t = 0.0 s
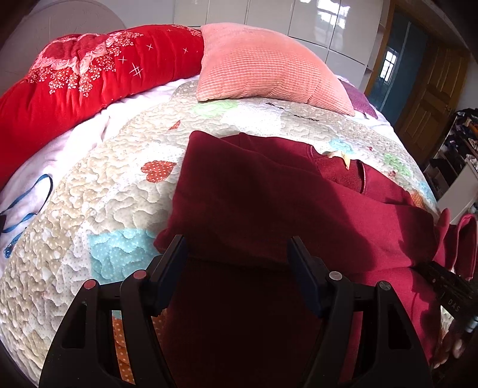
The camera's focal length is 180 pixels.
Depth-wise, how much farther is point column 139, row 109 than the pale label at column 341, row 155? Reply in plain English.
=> How much farther point column 139, row 109 is than the pale label at column 341, row 155 from the camera: 88 mm.
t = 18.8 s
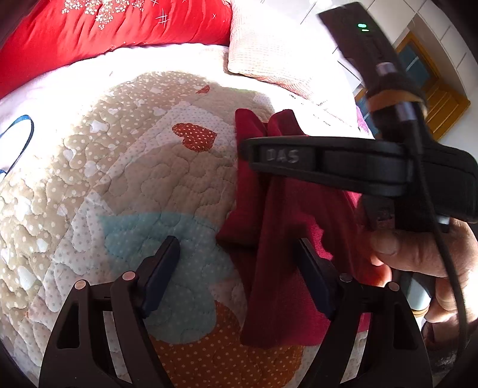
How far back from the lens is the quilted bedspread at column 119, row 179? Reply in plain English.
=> From the look of it, the quilted bedspread at column 119, row 179 is 115 mm from the camera.
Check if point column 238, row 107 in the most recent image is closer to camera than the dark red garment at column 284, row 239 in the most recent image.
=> No
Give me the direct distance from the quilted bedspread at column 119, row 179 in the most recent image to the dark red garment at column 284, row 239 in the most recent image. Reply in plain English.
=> The vector from the quilted bedspread at column 119, row 179 in the most recent image to the dark red garment at column 284, row 239 in the most recent image has a length of 125 mm.
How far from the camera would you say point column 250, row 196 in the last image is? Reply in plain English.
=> Point column 250, row 196 in the last image lies at roughly 132 mm from the camera.
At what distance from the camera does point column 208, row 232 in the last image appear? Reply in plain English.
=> The estimated depth of point column 208, row 232 in the last image from the camera is 127 mm.
